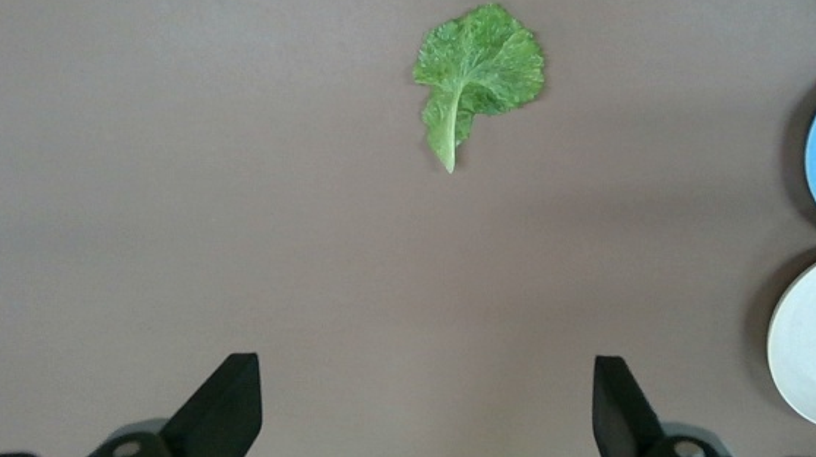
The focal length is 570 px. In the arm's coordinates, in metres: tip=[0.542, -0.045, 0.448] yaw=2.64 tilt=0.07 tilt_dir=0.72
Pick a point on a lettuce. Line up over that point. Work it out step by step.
Lettuce: pixel (481, 62)
Spot straight below the gripper: (463, 165)
Error right in the picture ≈ 0.021 m
Error up in the picture ≈ 0.109 m
Picture right, in the arm's axes = (cos(yaw), sin(yaw)) = (cos(2.64), sin(2.64)) = (-0.877, 0.481)
Picture up, in the arm's axes = (-sin(yaw), cos(yaw)) = (-0.481, -0.877)
Move = error right × picture right + error up × picture up = 0.021 × (-0.877, 0.481) + 0.109 × (-0.481, -0.877) = (-0.071, -0.085) m
New position = tip + move = (0.542, -0.045) + (-0.071, -0.085) = (0.471, -0.130) m
Length of the move = √((-0.071)² + (-0.085)²) = 0.111 m
Lined up already (within 0.02 m)? 0.111 ≥ 0.02, so no
